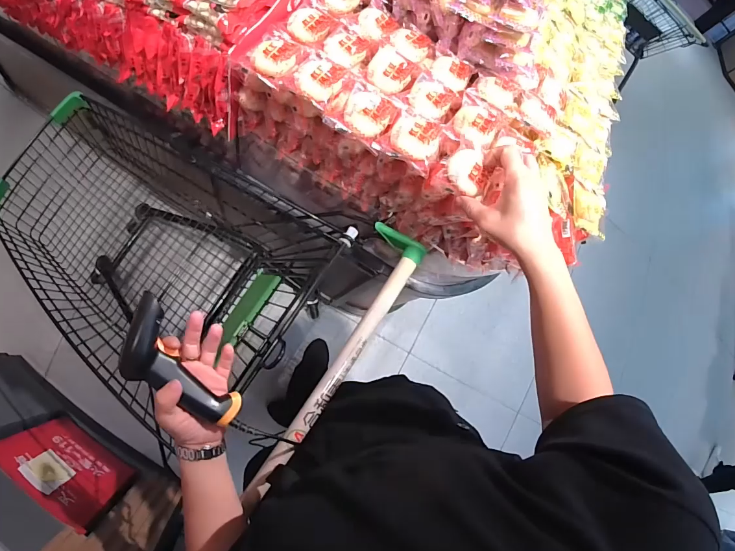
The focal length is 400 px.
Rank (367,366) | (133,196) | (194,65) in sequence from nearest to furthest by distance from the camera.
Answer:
(194,65)
(133,196)
(367,366)

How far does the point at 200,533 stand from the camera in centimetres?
37.3

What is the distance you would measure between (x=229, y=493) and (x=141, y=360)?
0.196 metres

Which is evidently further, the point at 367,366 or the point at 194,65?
the point at 367,366

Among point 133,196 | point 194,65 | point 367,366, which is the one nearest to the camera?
point 194,65

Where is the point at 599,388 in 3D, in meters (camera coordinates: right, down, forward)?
(0.271, 0.134, 0.398)

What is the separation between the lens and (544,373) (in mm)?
430

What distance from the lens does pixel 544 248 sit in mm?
400

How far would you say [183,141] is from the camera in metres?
0.787

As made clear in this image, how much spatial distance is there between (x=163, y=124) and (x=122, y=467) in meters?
1.023

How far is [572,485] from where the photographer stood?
21.7 cm

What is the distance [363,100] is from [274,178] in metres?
0.334

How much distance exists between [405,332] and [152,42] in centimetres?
128.1

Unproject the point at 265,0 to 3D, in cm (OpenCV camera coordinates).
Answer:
(-12.9, -34.9, 40.9)

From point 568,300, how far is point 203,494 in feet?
1.546

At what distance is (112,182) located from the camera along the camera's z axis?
887 mm

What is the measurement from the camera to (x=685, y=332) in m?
2.023

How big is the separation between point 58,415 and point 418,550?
1.373m

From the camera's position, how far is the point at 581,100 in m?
0.551

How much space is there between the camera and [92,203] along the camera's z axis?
2.830 ft

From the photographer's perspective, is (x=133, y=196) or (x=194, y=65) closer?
(x=194, y=65)

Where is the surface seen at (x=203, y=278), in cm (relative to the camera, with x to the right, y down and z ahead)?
(-43.5, 1.0, 100.2)
